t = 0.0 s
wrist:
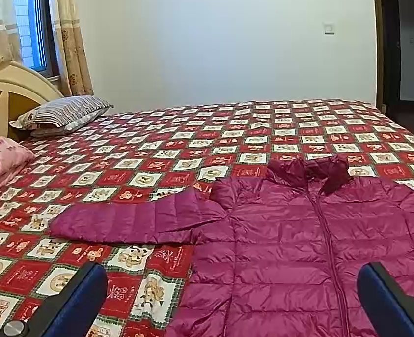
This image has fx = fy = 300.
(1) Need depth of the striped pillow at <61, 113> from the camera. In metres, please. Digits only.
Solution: 1.488
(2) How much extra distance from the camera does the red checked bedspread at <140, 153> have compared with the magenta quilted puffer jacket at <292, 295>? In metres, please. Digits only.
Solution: 0.700
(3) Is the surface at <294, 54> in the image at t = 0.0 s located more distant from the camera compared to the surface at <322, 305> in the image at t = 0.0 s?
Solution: yes
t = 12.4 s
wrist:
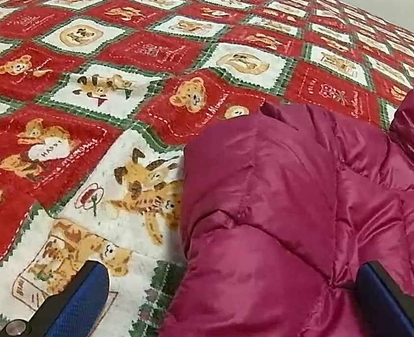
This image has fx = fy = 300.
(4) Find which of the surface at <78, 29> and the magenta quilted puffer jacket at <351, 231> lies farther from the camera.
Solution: surface at <78, 29>
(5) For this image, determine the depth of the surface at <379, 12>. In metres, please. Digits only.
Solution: 1.590
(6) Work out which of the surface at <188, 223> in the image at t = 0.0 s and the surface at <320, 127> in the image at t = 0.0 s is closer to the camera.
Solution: surface at <188, 223> in the image at t = 0.0 s
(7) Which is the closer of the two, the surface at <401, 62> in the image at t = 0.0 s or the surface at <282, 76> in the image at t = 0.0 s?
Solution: surface at <282, 76> in the image at t = 0.0 s
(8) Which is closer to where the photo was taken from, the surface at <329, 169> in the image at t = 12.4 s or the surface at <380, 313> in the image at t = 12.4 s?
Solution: surface at <380, 313> in the image at t = 12.4 s
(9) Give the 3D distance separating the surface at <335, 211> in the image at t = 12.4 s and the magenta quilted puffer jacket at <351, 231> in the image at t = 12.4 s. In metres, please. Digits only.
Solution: 0.012
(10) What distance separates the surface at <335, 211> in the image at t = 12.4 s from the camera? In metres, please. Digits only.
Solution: 0.126
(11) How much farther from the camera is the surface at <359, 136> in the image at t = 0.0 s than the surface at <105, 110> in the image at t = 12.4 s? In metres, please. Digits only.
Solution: 0.759
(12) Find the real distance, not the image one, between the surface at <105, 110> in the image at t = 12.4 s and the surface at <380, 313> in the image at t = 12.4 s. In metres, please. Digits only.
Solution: 0.196
